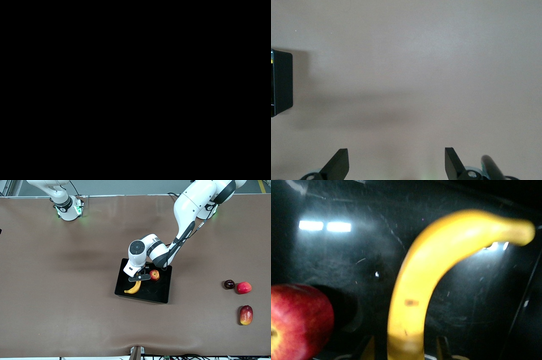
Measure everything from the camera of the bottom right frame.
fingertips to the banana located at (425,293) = 5.8 cm
